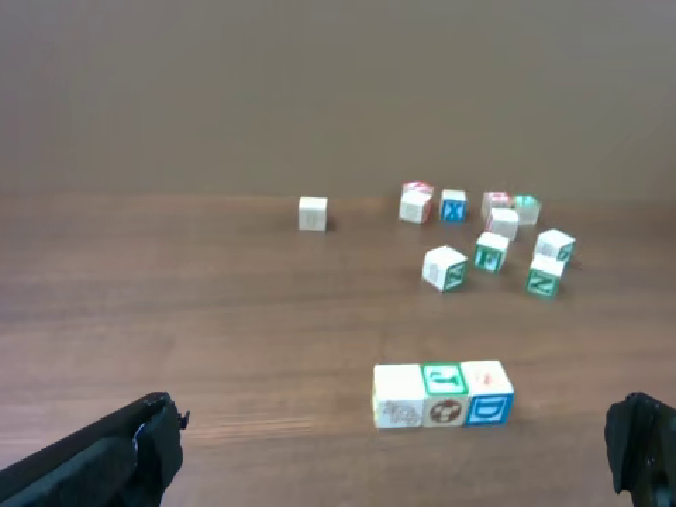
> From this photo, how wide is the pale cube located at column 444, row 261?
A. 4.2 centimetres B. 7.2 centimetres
A
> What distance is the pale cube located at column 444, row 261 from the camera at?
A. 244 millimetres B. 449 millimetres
B
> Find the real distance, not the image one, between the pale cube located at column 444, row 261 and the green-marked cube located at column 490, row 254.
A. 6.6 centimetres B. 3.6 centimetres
A
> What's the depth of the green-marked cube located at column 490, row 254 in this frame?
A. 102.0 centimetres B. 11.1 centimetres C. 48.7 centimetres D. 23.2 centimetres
C
